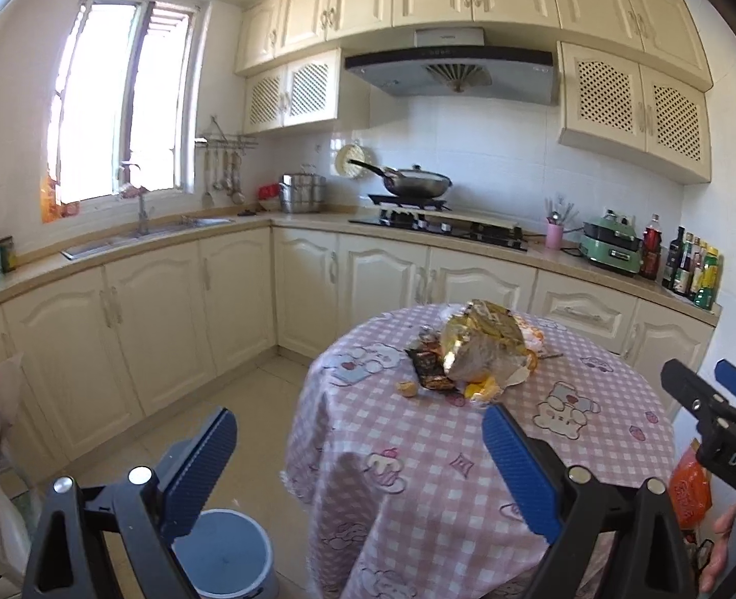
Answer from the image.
Depth-wise, which is further back, point (263,71) or point (191,500)? point (263,71)
i need the depth for point (129,283)
Measure in feet. Just the number. 3.0
Measure the straight-line distance from point (129,283) to point (270,278). Measure in feet. Just the number. 2.5
Along the viewing direction, how far away is point (266,262), in feet? Just the number. 5.0
i need the depth for point (270,278)
Measure in feet. Just the number. 5.2
Find the distance between point (295,240) and point (191,500). Measure in feet. Just the number. 4.8
I'd like the distance from the camera to point (295,240). Measure in feet. Just the number. 4.8
